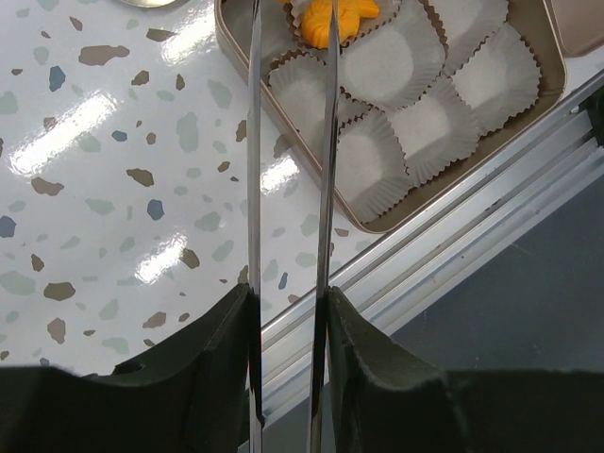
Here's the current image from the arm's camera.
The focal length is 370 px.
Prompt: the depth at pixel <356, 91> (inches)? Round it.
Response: It's roughly 11 inches from the lens.

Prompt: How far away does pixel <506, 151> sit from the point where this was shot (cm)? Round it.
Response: Pixel <506, 151> sits about 33 centimetres away.

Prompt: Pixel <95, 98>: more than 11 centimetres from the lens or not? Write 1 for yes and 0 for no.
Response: 1

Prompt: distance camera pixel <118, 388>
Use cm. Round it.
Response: Maybe 4 centimetres.

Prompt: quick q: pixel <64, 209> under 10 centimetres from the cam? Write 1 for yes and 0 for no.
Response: 0

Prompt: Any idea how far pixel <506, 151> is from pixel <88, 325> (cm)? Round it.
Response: 38 centimetres

